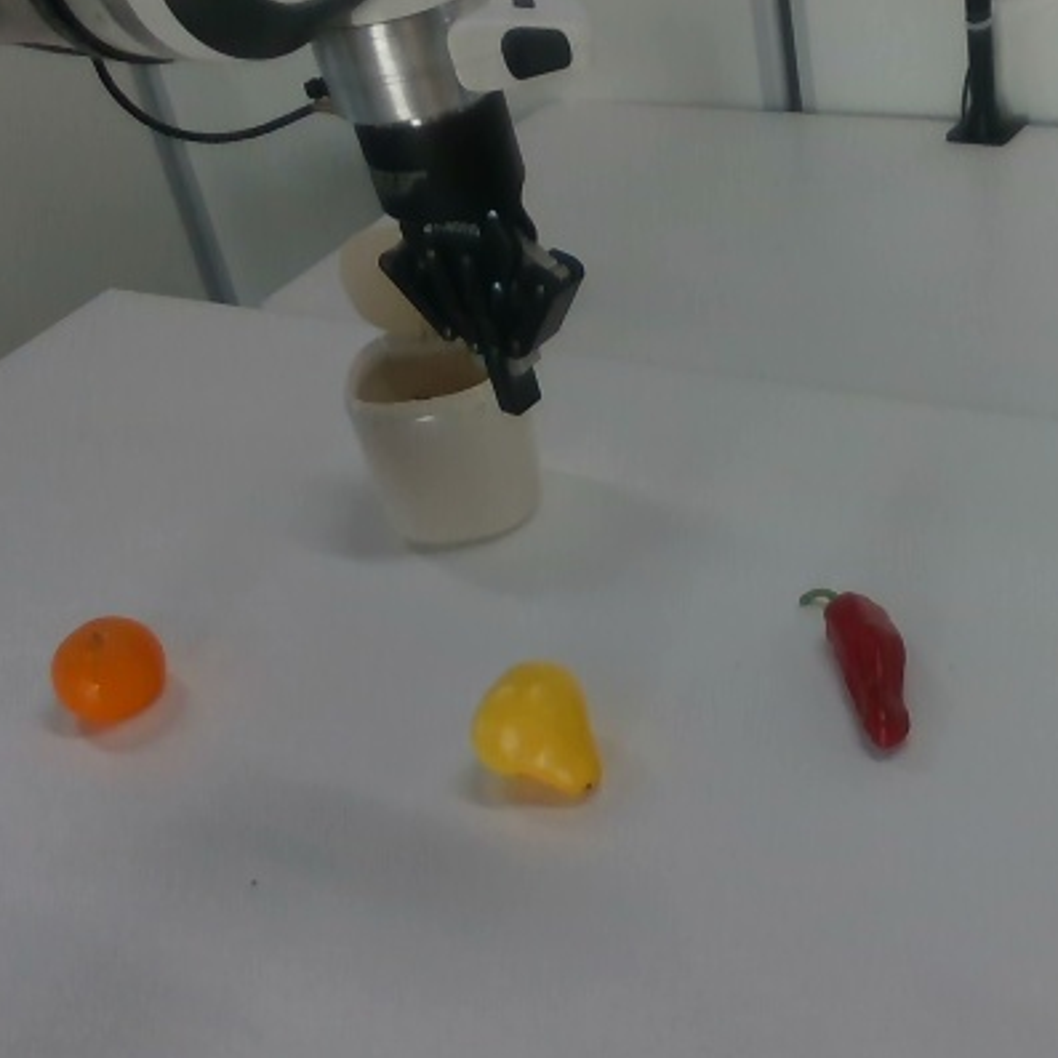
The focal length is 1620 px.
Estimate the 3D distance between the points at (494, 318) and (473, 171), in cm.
8.6
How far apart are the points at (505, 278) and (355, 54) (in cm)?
13.6
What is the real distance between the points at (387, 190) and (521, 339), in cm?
10.2
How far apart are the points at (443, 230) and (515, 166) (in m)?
0.054
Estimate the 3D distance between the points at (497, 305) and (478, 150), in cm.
9.2
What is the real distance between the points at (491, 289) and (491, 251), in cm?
2.4
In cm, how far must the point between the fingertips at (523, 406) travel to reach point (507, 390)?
2.1
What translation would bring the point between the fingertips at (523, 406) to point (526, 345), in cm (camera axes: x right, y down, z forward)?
0.9, -3.0, -5.1
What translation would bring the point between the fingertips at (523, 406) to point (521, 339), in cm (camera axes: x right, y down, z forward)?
0.6, -3.3, -5.2
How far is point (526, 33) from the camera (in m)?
0.757
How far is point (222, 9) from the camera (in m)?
0.649
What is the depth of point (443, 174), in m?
0.778
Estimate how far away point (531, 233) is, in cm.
81.5
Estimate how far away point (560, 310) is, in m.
0.838
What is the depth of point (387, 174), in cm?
78.4
